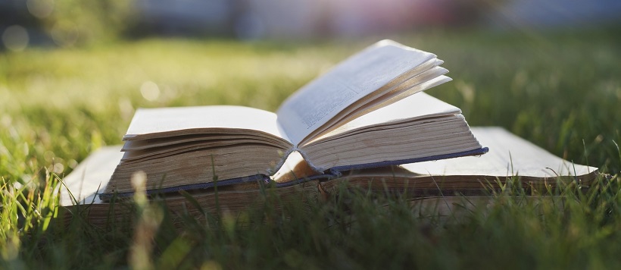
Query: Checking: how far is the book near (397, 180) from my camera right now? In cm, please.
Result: 60.1
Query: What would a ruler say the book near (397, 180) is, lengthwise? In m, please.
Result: 0.370
